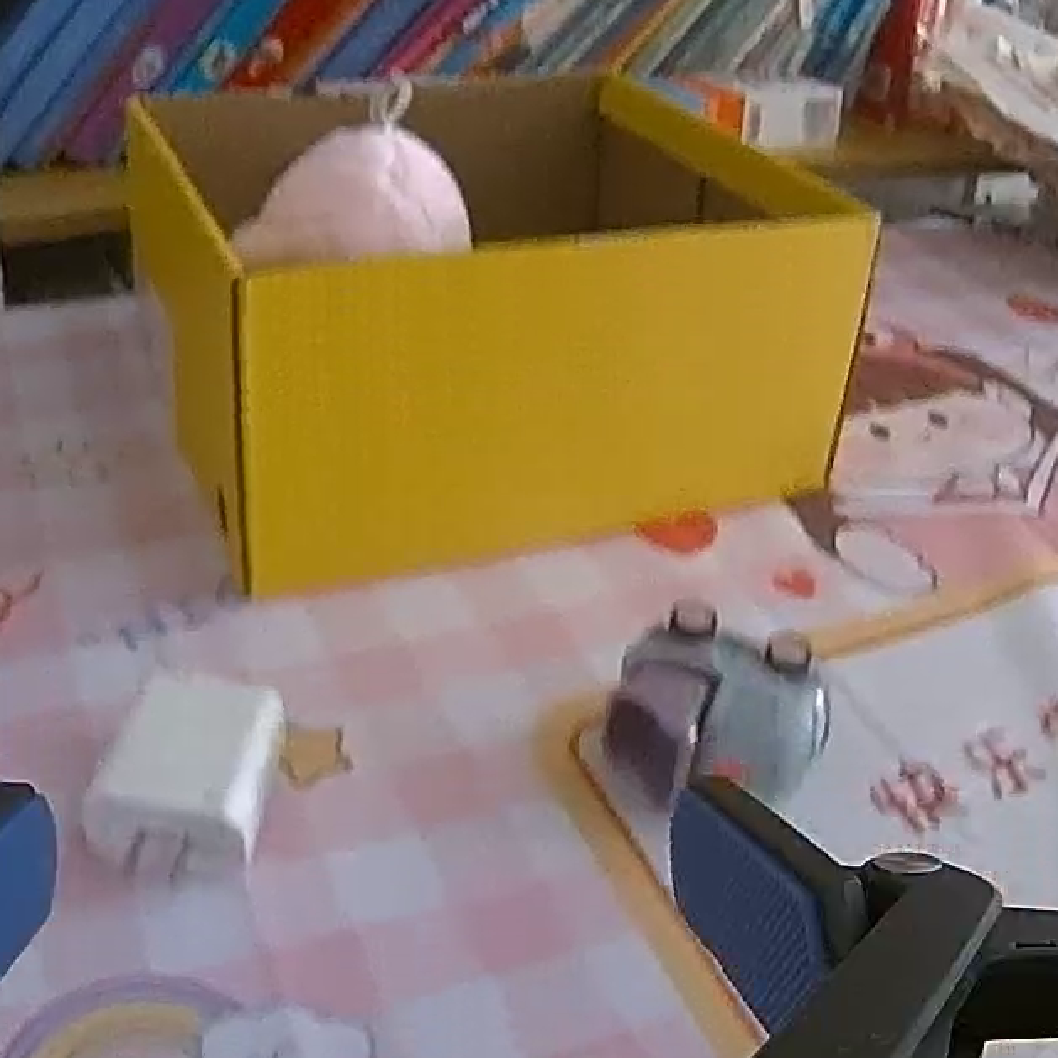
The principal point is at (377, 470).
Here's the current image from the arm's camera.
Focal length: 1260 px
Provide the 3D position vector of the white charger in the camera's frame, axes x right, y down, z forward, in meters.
[-0.048, 0.073, 0.315]
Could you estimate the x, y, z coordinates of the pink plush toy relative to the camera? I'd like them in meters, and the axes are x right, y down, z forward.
[0.000, -0.100, 0.403]
